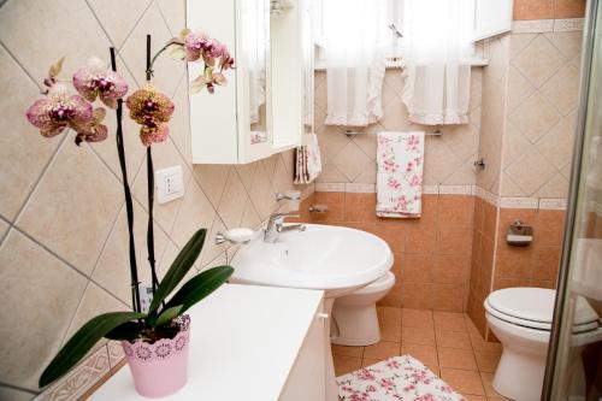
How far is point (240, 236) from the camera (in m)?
1.293
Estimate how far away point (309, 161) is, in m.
2.250
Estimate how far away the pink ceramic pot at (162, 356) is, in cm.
74.8
